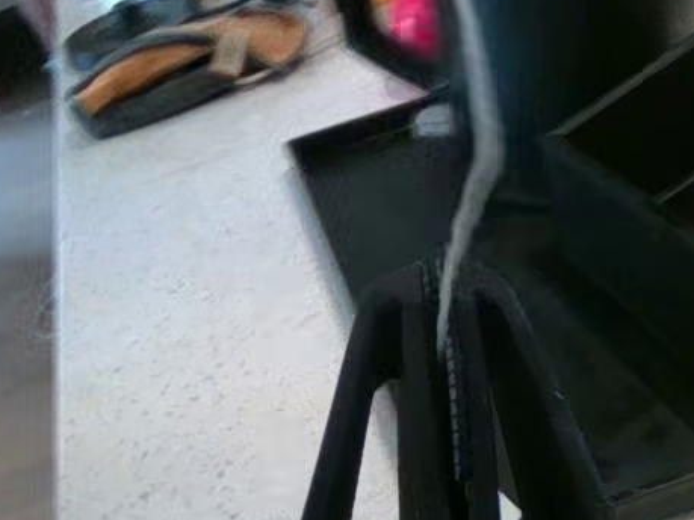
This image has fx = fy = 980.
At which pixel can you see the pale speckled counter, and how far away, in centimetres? <203, 355>, 47.0 cm
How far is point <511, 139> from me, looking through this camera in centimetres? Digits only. 48.2
